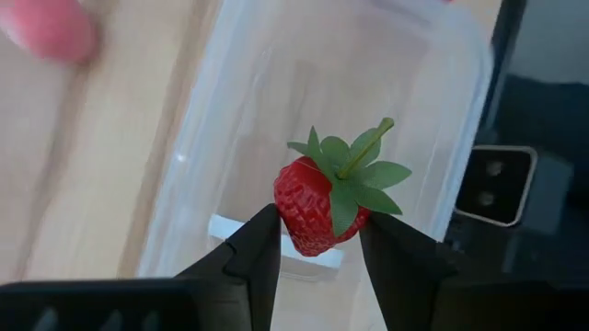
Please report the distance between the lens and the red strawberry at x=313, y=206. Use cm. Approximately 8.6 centimeters.
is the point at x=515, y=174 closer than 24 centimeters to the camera yes
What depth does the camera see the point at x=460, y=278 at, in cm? 5.7 centimeters.
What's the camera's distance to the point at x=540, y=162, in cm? 14.6 centimeters or so.
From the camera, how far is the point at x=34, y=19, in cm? About 12.2 centimeters.
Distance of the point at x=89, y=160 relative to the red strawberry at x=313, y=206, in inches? It comes to 5.2 inches.
